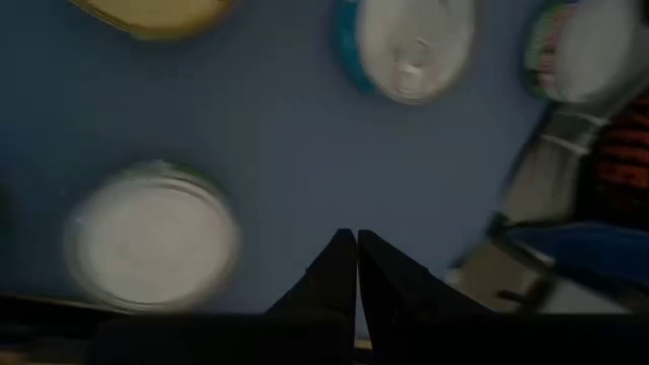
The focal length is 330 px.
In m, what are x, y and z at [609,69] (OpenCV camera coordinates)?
(0.234, -0.096, 0.268)

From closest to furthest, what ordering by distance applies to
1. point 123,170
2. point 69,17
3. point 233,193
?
point 69,17 → point 123,170 → point 233,193

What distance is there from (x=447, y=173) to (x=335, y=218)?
11.1cm

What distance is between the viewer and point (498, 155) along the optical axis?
1.006 ft

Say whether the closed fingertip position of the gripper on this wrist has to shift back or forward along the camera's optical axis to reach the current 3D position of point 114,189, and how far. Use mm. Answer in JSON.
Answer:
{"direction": "forward", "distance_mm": 57}

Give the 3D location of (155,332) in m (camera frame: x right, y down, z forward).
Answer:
(-0.018, 0.016, 0.035)

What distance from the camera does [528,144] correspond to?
0.317 m

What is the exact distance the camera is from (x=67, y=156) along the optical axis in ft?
0.591

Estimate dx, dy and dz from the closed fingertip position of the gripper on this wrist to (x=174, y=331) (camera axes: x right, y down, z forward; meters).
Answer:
(-0.026, -0.004, -0.075)

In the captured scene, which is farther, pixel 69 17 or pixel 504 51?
pixel 504 51

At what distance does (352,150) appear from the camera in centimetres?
24.7

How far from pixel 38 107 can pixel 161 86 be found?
0.060 meters

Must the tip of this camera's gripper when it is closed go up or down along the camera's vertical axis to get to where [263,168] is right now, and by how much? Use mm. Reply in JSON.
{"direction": "up", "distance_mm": 31}

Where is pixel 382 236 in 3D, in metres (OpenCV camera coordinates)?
(0.049, 0.045, 0.290)

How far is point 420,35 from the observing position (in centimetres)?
20.1

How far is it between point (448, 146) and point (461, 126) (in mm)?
20

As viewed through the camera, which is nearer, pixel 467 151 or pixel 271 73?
pixel 271 73

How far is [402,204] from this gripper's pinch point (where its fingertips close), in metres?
0.183

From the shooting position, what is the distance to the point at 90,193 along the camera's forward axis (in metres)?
0.191

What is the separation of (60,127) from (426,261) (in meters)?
0.302

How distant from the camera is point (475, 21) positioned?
24.5 cm

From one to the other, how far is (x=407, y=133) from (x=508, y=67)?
10.7cm

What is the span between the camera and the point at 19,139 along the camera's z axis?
0.169 meters

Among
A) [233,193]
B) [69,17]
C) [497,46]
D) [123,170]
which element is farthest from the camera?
[497,46]

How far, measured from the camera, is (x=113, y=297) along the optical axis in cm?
18.9

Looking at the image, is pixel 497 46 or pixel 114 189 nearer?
pixel 114 189

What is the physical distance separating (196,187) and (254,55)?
0.086 m
